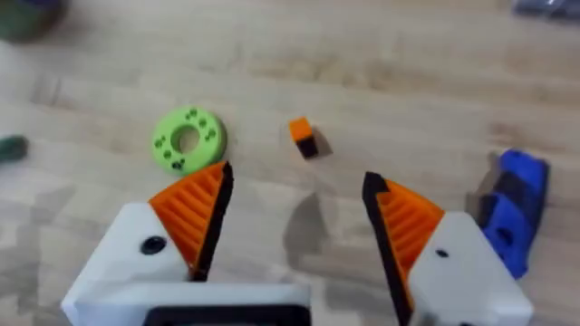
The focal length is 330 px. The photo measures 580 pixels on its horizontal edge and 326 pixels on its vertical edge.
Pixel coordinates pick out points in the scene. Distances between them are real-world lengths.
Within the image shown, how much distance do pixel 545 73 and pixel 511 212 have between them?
17.9 cm

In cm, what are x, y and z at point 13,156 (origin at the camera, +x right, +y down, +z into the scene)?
(-37.3, -0.2, 44.0)

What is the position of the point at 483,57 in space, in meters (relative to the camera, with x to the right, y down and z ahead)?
(0.223, -0.119, 0.390)

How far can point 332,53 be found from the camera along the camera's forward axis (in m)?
0.420

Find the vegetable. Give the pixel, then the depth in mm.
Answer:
(11, 148), 434 mm

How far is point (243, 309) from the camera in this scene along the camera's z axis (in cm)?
10.7

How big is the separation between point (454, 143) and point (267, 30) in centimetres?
27.4

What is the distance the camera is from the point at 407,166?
0.371m

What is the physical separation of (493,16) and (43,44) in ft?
2.037

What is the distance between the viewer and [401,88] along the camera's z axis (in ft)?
1.296

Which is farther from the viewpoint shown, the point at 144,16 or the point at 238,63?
the point at 144,16

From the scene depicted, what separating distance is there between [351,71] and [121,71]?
12.35 inches

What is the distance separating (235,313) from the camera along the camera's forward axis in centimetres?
10.6

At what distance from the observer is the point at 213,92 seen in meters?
0.430

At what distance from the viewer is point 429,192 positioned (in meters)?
0.361

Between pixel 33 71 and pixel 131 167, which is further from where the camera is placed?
pixel 33 71

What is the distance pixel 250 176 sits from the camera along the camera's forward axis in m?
0.395

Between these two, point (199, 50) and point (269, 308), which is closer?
point (269, 308)
